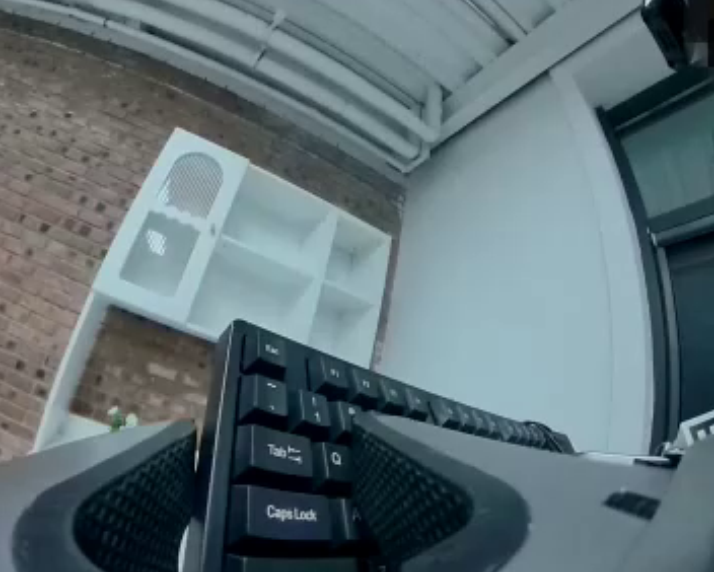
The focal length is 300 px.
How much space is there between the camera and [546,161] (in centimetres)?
125.0

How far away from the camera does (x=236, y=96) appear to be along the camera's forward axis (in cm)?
142.5

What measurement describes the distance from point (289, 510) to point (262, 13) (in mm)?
1993

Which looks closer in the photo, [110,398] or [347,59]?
[110,398]

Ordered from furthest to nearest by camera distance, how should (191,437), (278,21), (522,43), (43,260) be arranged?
(522,43) > (278,21) > (43,260) > (191,437)

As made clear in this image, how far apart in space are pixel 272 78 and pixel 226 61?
0.965 ft

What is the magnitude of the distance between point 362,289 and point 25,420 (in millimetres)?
1480

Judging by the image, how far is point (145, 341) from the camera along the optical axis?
97.6 centimetres

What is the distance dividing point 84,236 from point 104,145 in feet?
1.50

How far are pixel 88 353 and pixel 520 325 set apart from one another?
1.62 meters

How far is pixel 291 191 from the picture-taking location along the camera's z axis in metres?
1.17

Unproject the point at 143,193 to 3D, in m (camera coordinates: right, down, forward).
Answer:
(-0.667, -0.296, 0.783)

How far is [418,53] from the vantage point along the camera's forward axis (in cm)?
150.1

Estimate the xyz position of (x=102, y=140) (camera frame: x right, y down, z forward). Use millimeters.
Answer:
(-1103, -659, 963)

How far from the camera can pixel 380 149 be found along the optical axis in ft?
5.64

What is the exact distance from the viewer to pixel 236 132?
4.527 ft

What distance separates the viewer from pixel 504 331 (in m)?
1.20

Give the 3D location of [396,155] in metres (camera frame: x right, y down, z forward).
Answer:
(0.256, -0.765, 1.755)

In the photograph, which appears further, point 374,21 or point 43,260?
point 374,21

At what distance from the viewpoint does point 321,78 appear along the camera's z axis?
54.03 inches

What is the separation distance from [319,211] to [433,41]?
3.900 feet

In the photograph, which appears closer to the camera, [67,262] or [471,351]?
[67,262]

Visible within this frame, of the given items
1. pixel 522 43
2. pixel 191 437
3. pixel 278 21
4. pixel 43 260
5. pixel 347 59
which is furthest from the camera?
pixel 347 59
